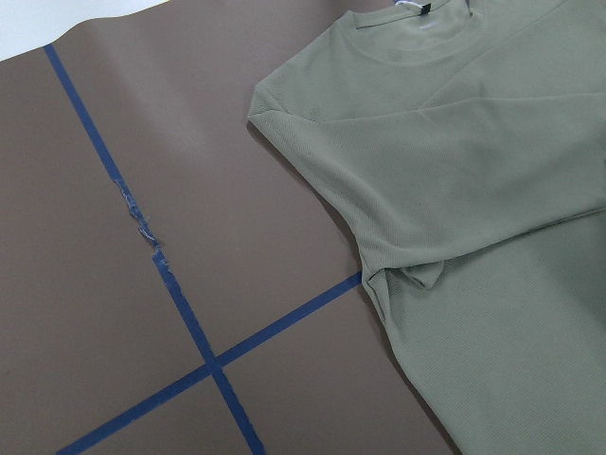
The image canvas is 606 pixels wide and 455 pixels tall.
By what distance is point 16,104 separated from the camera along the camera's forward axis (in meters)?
0.454

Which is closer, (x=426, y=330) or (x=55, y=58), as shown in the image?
(x=426, y=330)

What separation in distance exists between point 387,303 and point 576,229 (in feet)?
0.710

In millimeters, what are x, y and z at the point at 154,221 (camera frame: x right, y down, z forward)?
(-139, -8, 413)

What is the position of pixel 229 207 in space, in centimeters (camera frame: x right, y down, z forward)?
(-7.1, -2.2, 42.4)

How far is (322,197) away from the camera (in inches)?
17.17

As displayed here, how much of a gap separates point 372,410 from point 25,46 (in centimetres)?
65.4

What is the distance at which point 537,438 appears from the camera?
0.358 metres

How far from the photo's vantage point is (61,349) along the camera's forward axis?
14.29 inches

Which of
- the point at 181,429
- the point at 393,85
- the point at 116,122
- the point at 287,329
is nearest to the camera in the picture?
the point at 181,429

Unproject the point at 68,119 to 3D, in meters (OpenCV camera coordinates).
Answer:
(-0.241, -0.113, 0.451)

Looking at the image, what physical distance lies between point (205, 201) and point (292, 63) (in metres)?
0.196

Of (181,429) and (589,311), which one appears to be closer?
(181,429)

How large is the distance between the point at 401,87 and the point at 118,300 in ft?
1.207

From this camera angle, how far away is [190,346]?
37.0 centimetres

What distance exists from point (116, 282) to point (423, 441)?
0.954ft

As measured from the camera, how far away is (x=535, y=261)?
42.2 centimetres

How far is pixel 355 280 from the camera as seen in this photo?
1.325 ft

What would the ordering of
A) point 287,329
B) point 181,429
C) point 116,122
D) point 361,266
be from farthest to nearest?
point 116,122 > point 361,266 > point 287,329 > point 181,429

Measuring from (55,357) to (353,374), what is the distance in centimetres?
24.6

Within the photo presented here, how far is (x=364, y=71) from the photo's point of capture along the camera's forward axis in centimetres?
50.3

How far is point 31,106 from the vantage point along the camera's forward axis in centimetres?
45.4

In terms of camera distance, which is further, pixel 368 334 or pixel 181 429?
pixel 368 334
